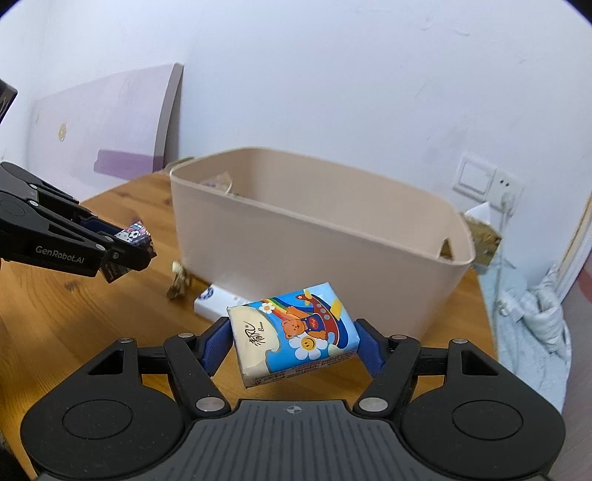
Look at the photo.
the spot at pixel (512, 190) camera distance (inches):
18.8
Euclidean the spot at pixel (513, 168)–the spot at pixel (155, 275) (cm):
72.1
